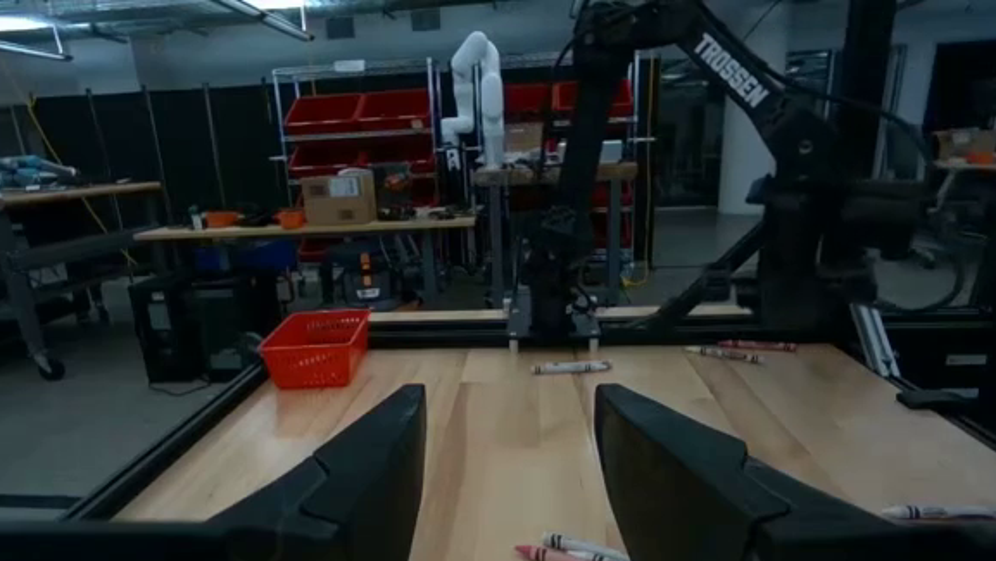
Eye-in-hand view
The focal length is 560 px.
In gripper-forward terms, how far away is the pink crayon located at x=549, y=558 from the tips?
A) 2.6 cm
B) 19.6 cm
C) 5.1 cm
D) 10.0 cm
B
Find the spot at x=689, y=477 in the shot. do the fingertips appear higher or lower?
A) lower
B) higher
B
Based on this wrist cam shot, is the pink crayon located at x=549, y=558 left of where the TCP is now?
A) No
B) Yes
A
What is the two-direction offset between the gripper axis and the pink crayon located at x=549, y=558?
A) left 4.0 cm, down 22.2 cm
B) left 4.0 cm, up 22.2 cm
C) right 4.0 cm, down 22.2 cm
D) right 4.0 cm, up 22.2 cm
C
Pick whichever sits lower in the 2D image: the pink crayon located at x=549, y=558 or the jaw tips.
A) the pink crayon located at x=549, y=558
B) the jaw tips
A
